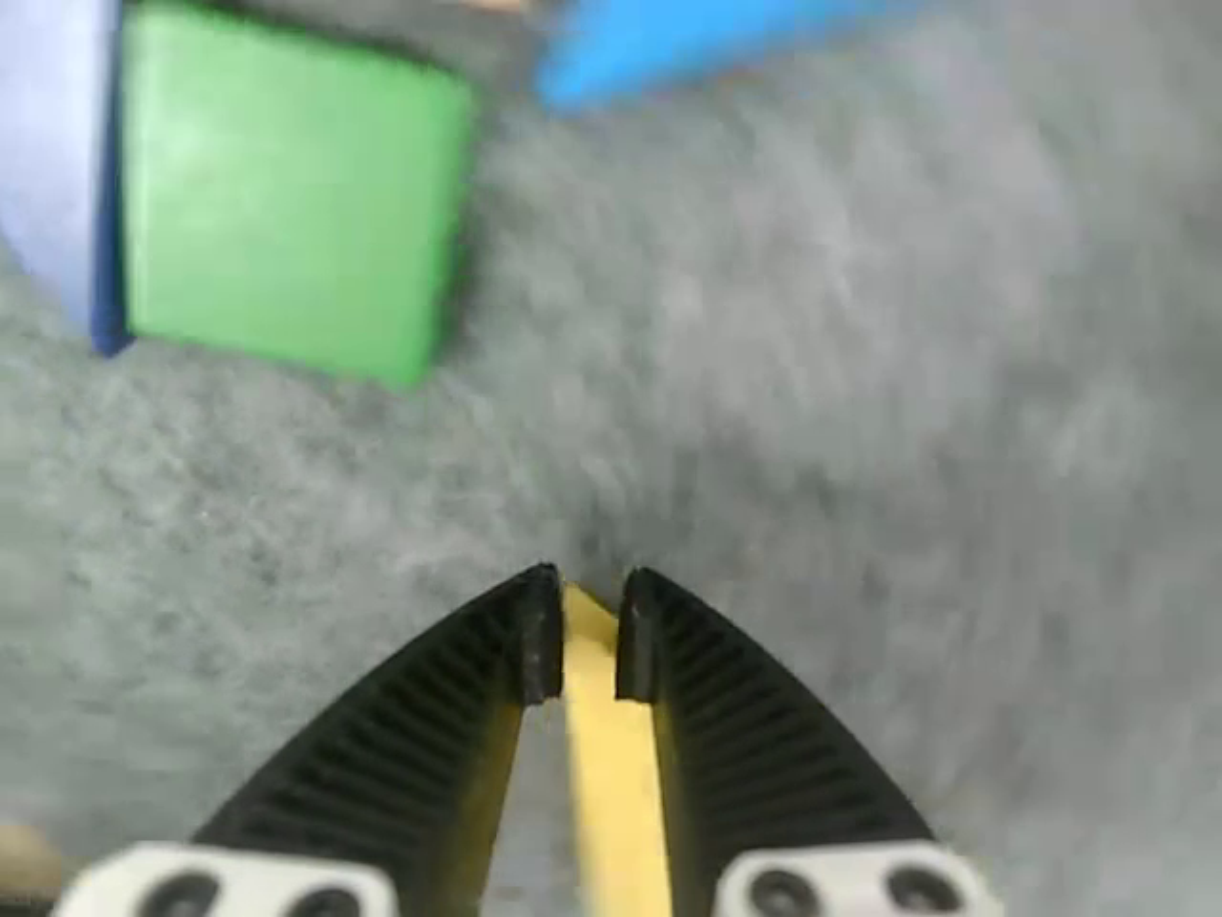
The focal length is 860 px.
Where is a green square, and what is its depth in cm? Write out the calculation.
Position in the image: (289, 191)
Opposite edges: (105, 171), (462, 211)
Apparent size = sqrt((462 - 105)**2 + (211 - 171)**2) = 359 px
Physical size ~ 4.0 cm
Depth = focal length * physical size / apparent size = 860 * 4.0 / 359 = 9.6 cm
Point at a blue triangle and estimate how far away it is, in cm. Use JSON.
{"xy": [688, 39], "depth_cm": 8.9}
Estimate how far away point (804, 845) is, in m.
0.08
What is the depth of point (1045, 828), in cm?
15.5
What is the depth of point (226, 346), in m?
0.11
